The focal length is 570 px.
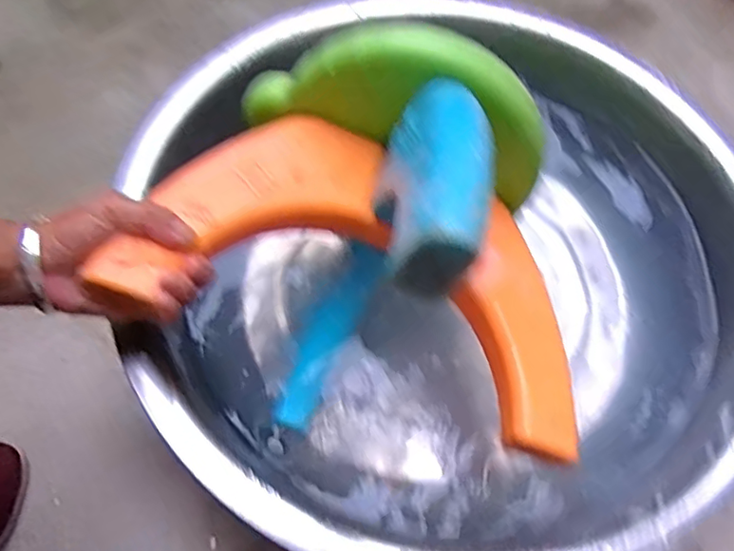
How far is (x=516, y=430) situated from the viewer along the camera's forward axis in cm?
38.4

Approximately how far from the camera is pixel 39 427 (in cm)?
57.5

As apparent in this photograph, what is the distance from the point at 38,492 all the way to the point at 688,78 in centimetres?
98.2

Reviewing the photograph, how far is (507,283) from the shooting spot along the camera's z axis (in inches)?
17.01

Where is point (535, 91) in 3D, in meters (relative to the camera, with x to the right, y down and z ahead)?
(0.188, -0.205, 0.637)

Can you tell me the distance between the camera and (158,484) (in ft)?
1.779

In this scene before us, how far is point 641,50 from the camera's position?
89.7 centimetres

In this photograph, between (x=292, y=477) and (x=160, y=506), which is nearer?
(x=292, y=477)

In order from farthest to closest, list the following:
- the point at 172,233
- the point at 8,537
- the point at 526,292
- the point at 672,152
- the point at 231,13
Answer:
the point at 231,13
the point at 672,152
the point at 8,537
the point at 526,292
the point at 172,233

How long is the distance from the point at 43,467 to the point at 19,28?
2.334 ft

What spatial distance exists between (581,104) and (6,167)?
773 millimetres

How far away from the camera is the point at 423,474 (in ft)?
1.545

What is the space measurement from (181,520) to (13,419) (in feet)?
0.695

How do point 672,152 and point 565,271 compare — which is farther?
point 672,152

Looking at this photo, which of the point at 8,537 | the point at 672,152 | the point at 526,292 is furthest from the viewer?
the point at 672,152

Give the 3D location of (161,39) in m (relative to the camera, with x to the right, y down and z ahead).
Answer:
(-0.298, -0.343, 0.829)

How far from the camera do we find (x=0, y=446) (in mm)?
536

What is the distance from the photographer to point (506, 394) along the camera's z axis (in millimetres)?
396

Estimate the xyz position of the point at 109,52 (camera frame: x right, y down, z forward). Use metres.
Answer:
(-0.373, -0.323, 0.828)

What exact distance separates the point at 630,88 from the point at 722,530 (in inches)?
17.28

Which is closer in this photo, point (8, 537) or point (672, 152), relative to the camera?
point (8, 537)

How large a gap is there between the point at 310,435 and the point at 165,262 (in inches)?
8.02

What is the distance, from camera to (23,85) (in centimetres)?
77.9
